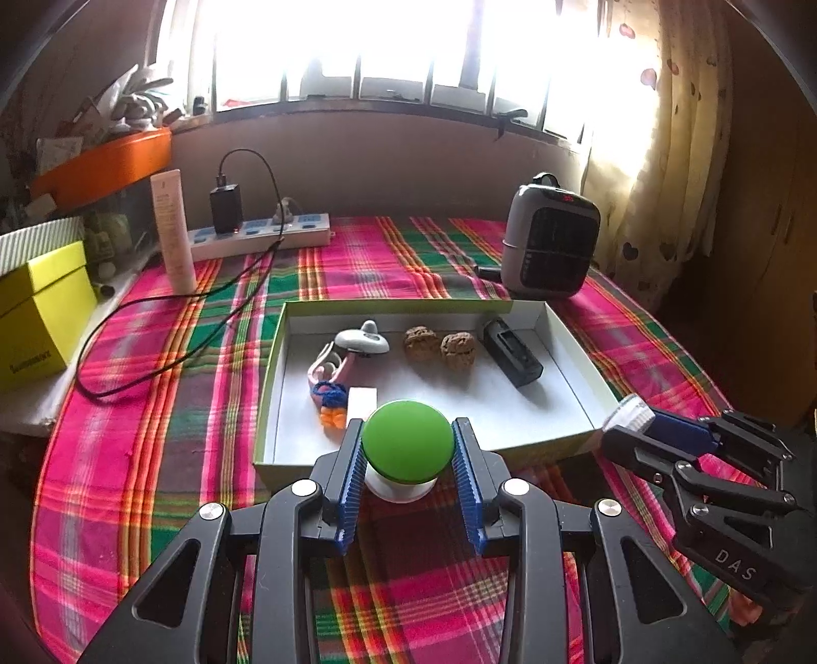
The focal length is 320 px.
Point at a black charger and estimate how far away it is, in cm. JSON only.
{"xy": [512, 352], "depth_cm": 24.6}
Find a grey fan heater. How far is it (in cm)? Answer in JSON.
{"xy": [552, 237], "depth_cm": 30.5}
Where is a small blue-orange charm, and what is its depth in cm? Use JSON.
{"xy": [330, 404], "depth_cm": 19.3}
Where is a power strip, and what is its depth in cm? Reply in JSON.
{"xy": [256, 235], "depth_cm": 37.4}
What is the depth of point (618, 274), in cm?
69.5
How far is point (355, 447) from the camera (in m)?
0.100
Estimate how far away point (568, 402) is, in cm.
23.5
